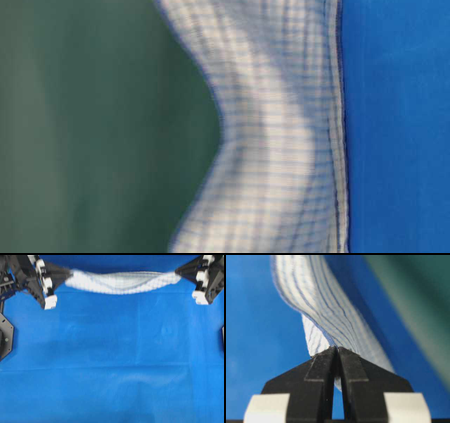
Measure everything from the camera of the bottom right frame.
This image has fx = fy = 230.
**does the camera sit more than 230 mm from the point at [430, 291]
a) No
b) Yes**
b

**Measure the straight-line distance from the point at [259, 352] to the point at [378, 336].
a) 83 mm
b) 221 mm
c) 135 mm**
b

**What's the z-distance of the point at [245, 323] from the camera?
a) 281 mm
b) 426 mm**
b

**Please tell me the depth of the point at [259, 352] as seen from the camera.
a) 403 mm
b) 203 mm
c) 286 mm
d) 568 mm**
a

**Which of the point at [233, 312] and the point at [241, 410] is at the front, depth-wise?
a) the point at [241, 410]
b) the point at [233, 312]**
a

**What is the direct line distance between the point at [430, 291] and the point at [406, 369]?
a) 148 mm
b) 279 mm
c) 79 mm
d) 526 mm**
a

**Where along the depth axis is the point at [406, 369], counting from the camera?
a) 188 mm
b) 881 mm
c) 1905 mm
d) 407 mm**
d

